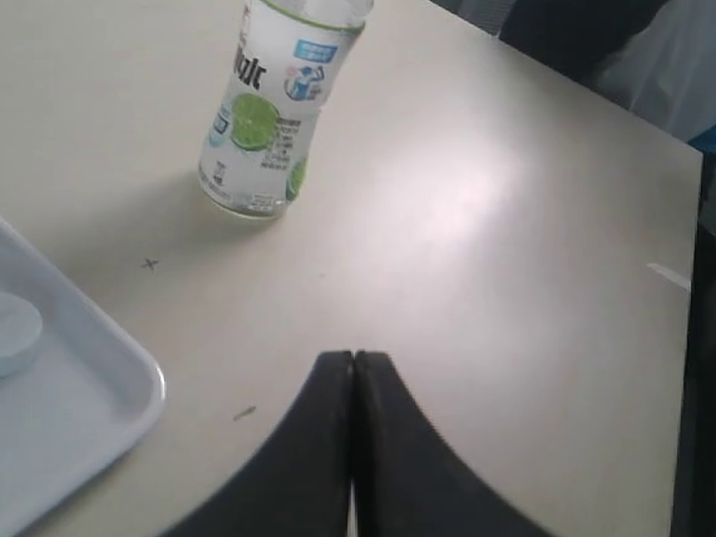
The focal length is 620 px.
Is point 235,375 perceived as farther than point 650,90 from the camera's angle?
No

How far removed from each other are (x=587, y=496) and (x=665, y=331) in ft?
0.66

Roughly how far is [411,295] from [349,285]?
0.04 meters

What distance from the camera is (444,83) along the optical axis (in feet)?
2.38

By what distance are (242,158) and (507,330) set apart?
0.677ft

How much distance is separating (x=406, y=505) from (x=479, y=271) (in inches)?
15.59

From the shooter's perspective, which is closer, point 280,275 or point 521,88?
point 280,275

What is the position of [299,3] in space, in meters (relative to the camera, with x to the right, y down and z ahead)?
(-0.030, -0.135, 0.308)

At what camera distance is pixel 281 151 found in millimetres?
367

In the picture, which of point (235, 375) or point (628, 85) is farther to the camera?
point (628, 85)

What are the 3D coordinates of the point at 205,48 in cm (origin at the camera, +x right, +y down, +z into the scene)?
(-14.2, -20.4, 56.2)

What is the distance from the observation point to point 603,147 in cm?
75.4

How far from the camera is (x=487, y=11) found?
1139 mm

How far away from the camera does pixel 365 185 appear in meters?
0.49

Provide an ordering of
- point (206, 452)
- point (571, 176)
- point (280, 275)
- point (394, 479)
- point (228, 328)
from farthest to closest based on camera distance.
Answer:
point (571, 176)
point (280, 275)
point (228, 328)
point (206, 452)
point (394, 479)

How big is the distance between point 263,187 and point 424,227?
0.14 meters

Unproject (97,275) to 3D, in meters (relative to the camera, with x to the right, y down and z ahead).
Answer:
(-0.137, 0.003, 0.325)

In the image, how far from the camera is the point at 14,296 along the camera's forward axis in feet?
0.92

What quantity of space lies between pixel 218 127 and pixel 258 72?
49 millimetres

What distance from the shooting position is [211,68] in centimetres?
53.8

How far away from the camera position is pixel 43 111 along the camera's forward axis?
0.41m

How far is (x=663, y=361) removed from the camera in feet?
1.50

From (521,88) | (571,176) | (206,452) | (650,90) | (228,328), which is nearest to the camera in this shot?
(206,452)
